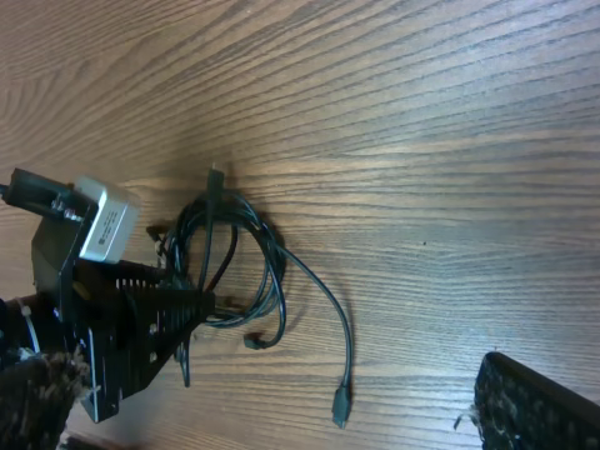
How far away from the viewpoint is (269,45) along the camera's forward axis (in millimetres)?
290

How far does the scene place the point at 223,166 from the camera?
33.7 cm

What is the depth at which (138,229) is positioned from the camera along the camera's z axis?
1.327 ft

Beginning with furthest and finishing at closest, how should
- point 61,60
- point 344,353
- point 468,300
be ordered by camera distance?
1. point 61,60
2. point 344,353
3. point 468,300

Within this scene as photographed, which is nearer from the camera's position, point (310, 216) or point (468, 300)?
point (468, 300)

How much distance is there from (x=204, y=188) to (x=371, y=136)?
0.508ft

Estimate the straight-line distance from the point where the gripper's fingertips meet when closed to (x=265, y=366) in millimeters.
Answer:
298

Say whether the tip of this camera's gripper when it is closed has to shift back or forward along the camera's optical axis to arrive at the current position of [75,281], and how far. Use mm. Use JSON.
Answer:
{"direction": "forward", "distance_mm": 137}

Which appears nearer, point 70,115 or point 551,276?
point 551,276

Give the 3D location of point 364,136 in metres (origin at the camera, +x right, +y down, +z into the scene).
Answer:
(0.043, -0.060, 0.277)

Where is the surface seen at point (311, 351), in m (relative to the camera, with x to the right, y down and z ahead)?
(0.010, 0.108, 0.346)

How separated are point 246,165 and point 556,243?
21.8 cm

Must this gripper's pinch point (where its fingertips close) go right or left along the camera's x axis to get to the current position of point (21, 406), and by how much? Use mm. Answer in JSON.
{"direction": "left", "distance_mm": 47}

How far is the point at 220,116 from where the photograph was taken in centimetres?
32.4

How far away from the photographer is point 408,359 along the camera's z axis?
308 millimetres

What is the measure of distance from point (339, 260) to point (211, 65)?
18.2 centimetres

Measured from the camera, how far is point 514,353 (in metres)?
0.27

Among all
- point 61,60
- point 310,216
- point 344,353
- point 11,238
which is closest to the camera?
point 310,216

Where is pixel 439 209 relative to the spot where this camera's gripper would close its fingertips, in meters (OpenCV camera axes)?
(0.095, -0.045, 0.173)

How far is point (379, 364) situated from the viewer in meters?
0.32

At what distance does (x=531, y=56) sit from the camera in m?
0.23

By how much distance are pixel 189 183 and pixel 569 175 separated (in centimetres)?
27.9

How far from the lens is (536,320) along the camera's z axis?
260 millimetres

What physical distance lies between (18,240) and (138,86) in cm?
31.7

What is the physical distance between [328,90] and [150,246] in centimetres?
24.0

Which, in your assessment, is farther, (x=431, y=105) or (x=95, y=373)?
(x=431, y=105)

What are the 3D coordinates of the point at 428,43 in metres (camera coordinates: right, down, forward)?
(0.077, -0.109, 0.245)
